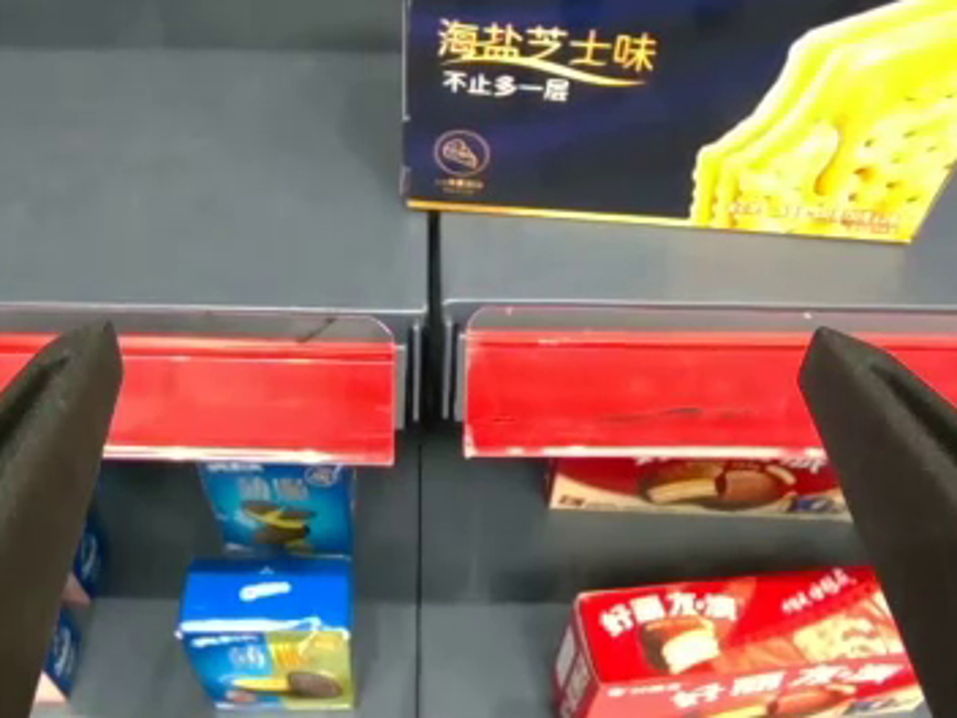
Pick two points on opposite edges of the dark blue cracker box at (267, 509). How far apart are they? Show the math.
True size ≈ 9.8 cm
Edges: (213, 509), (352, 509)
Apparent size = 352 - 213 = 139 px
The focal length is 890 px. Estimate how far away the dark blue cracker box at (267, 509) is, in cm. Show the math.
Distance from the camera = focal length × true size / apparent size = 890 × 9.8 / 139 = 62.7 cm
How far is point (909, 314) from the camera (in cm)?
25.5
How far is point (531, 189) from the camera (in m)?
0.27
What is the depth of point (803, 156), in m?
0.25
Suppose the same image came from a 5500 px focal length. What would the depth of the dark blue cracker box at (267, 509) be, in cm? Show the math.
Distance from the camera = focal length × true size / apparent size = 5500 × 9.8 / 139 = 387.8 cm
